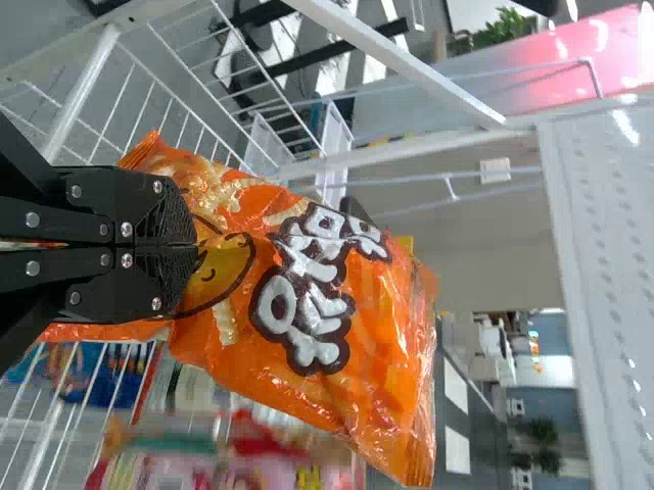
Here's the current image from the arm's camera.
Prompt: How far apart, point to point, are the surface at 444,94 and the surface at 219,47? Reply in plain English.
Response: Around 193.5cm.

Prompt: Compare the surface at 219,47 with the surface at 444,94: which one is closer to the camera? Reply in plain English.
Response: Closer: the surface at 444,94

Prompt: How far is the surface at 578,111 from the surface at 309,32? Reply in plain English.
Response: That's roughly 295.0cm.

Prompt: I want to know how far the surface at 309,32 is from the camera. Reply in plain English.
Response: Roughly 295.2cm.

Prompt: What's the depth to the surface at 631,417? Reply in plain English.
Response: Estimated at 27.8cm.

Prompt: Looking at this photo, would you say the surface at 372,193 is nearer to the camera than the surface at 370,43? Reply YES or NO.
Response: NO

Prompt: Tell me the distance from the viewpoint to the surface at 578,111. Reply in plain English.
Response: Depth: 40.3cm.

